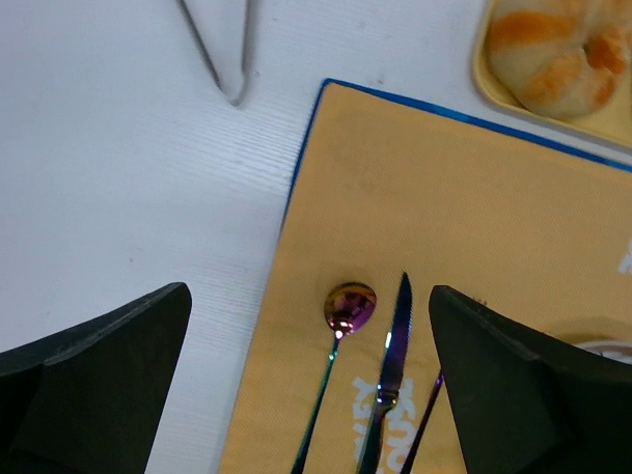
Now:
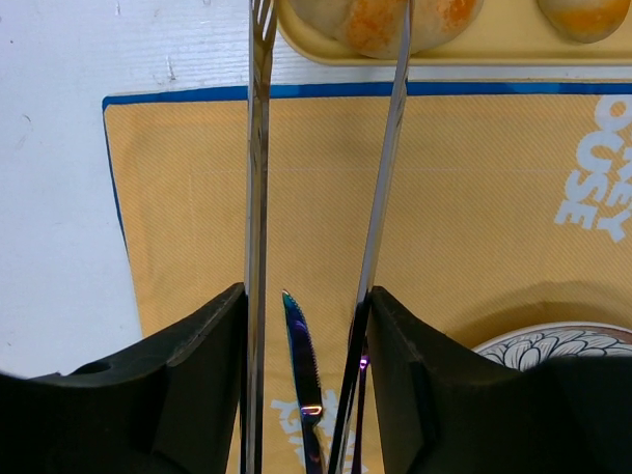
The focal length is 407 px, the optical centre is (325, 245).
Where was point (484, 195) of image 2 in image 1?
[573, 234]
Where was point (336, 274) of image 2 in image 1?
[450, 268]
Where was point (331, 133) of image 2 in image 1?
[480, 155]
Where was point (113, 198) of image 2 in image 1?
[296, 155]
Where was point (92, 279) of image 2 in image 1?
[244, 218]
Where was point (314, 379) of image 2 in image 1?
[401, 364]
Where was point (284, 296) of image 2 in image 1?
[404, 276]
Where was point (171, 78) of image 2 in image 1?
[380, 82]
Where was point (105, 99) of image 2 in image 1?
[327, 79]
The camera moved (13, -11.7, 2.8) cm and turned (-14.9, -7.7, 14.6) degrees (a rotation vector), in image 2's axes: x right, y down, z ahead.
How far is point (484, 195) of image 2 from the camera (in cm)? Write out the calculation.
Match in image 1: (573, 234)
Lens distortion: small
With the camera's turn undone = (573, 234) rotated by (14.9, 7.7, -14.6) degrees = (648, 36)
Shift in x = 648 - 484 = 164 px
Pixels from centre = 648 - 325 = 323 px
Depth = (focal length * move right - pixels from centre * move ahead) / shift = (407 * 13 - 323 * 2.8) / 164 = (5291 - 904.4) / 164 = 4386.6 / 164 = 26.7 cm
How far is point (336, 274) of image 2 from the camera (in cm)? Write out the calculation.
Match in image 1: (450, 268)
Lens distortion: small
With the camera's turn undone = (450, 268) rotated by (14.9, 7.7, -14.6) degrees = (505, 117)
Shift in x = 505 - 336 = 169 px
Pixels from centre = 505 - 325 = 180 px
Depth = (focal length * move right - pixels from centre * move ahead) / shift = (407 * 13 - 180 * 2.8) / 169 = (5291 - 504) / 169 = 4787 / 169 = 28.3 cm
